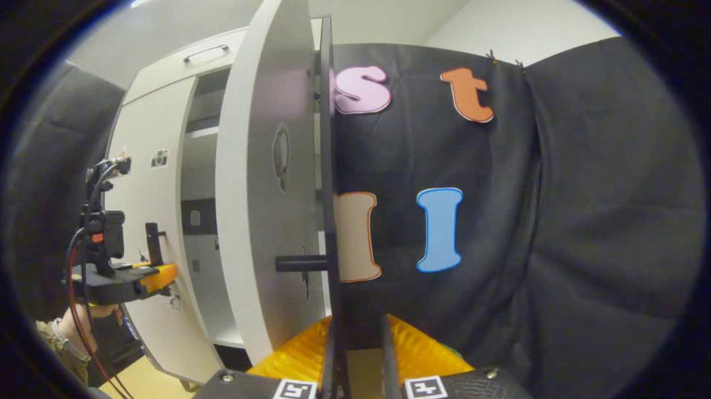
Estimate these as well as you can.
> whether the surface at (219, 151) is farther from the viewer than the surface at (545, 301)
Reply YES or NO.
NO
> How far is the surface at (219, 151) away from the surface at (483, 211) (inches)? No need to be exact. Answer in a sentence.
The distance separating the surface at (219, 151) and the surface at (483, 211) is roughly 31 inches.
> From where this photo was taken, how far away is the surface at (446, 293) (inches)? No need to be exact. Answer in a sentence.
As far as I can tell, the surface at (446, 293) is 27 inches from the camera.
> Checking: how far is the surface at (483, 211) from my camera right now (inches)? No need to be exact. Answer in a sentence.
The distance from the camera to the surface at (483, 211) is 27 inches.
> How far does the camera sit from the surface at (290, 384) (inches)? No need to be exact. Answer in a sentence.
From where the picture was taken, the surface at (290, 384) is about 2 inches away.
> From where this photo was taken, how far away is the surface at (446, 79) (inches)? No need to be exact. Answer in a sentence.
The camera sees the surface at (446, 79) at a depth of 27 inches.
